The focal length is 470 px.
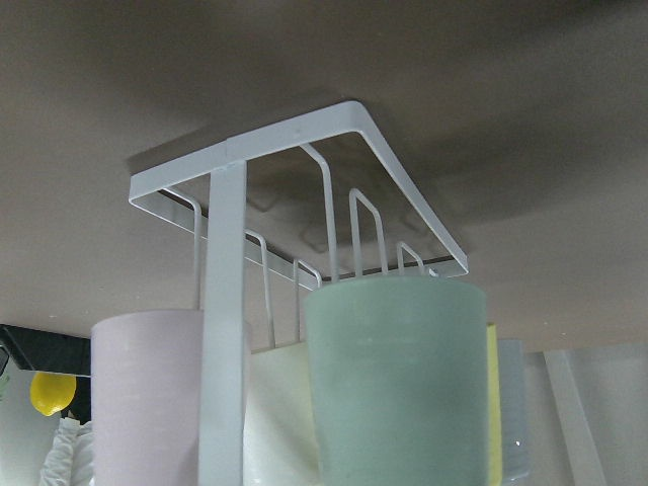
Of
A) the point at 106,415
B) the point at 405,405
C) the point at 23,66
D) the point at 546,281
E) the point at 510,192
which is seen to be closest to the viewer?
the point at 405,405

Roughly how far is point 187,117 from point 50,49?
5.5 centimetres

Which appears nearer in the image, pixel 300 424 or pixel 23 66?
pixel 23 66

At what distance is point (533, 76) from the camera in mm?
186

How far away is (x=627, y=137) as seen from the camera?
22.9 cm

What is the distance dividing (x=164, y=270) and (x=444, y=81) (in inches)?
11.02

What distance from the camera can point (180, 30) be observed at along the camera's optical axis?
0.159 m

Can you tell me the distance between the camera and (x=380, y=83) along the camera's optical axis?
0.612 feet

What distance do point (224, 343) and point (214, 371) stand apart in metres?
0.011

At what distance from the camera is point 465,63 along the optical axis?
0.178 meters

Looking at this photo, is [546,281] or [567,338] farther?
[567,338]

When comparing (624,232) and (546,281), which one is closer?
(624,232)

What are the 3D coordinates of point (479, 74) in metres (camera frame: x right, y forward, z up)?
(0.060, 0.184, 0.067)

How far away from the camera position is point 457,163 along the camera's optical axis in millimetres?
246

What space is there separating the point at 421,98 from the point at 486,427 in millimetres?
130

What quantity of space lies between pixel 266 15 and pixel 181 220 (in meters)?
0.149

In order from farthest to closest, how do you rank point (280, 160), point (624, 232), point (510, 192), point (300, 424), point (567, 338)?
point (567, 338), point (624, 232), point (510, 192), point (300, 424), point (280, 160)

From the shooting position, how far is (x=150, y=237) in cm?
32.0

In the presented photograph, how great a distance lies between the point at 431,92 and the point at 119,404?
18.0 cm

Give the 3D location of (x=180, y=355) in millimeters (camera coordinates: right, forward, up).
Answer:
(-60, 197, -46)

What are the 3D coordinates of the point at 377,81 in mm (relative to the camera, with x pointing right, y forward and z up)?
(21, 185, 65)

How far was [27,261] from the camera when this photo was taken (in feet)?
1.159

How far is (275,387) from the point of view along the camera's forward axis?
258 mm
